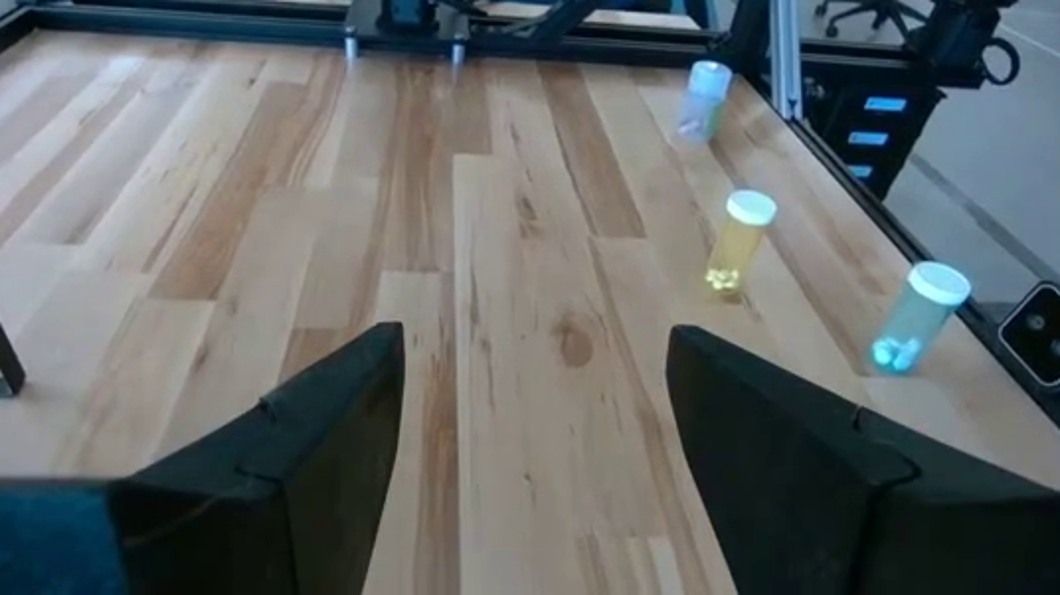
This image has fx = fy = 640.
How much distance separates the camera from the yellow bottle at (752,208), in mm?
Roughly 365 mm.
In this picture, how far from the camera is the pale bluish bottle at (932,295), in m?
About 0.322 m.
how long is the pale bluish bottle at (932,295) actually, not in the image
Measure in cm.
I'd put the pale bluish bottle at (932,295) at 6.8 cm.
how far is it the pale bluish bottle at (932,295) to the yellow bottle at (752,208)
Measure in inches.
roughly 3.9 in
